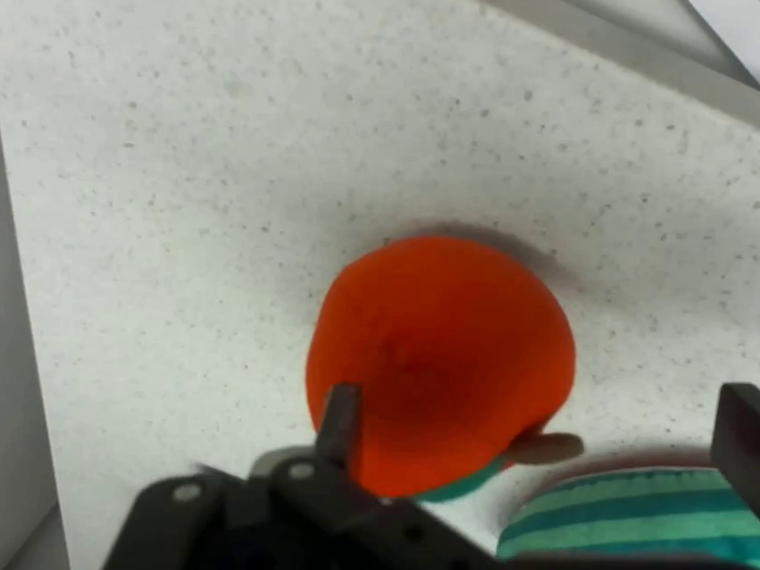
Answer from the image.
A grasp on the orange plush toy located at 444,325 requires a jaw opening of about 3 in.
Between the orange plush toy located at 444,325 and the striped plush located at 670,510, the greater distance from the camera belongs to the striped plush.
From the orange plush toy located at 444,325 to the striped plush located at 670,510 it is 4 in.
